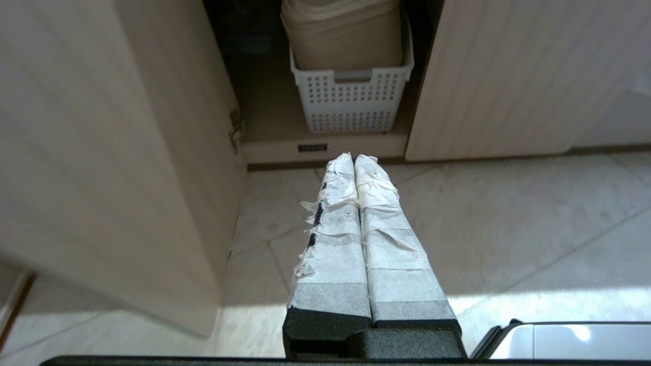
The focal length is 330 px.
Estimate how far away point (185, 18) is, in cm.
51.6
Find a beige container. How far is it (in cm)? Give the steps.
Pixel: (342, 31)
Edge pixels: (288, 35), (400, 35)
Size in the image = 400 - 288 = 112 px
Physical size ≈ 23.4 cm
Depth = focal length · physical size / size in the image = 330 · 23.4 / 112 = 68.9 cm
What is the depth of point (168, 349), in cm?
65.9
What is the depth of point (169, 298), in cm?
47.8
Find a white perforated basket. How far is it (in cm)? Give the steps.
Pixel: (349, 98)
Edge pixels: (301, 98), (411, 70)
Size in the image = √((411 - 301)² + (98 - 70)²) = 114 px
Physical size ≈ 24.3 cm
Depth = focal length · physical size / size in the image = 330 · 24.3 / 114 = 70.3 cm
